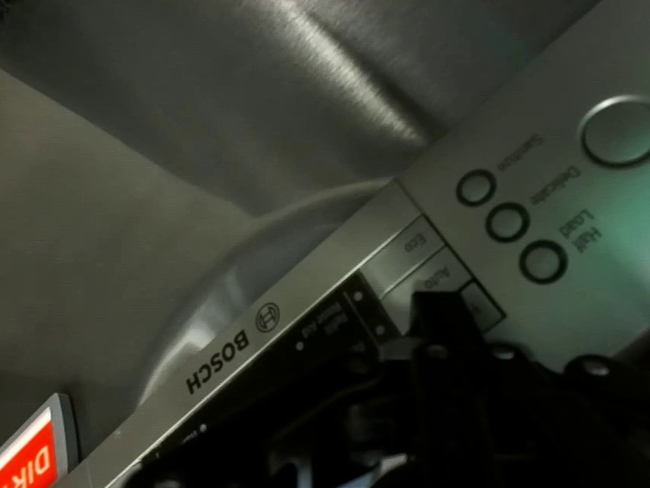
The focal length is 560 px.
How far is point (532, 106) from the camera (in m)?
0.180
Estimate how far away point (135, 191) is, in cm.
33.8
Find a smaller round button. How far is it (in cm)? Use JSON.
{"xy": [477, 183], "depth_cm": 18.2}
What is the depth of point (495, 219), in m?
0.176
